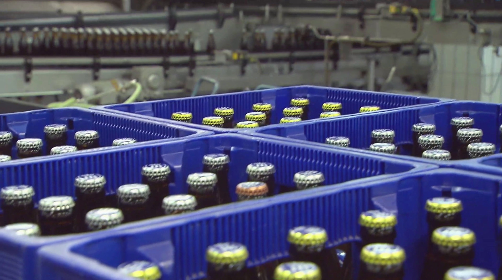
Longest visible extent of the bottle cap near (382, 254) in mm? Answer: 33
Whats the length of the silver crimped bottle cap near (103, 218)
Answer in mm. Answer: 31
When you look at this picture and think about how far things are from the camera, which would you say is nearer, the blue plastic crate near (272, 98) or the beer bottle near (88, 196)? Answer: beer bottle
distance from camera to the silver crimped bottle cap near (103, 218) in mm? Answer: 824
